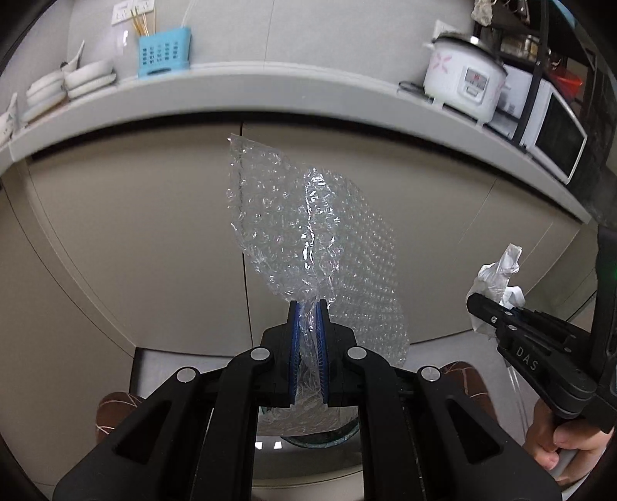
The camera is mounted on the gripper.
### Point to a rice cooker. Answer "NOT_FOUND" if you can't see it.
x=462, y=85

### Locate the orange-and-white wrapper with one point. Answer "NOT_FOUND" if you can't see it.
NOT_FOUND

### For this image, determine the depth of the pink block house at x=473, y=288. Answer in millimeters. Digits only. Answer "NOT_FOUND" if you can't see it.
NOT_FOUND

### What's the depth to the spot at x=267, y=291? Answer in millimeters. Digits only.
450

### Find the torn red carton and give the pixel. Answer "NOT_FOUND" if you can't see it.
NOT_FOUND

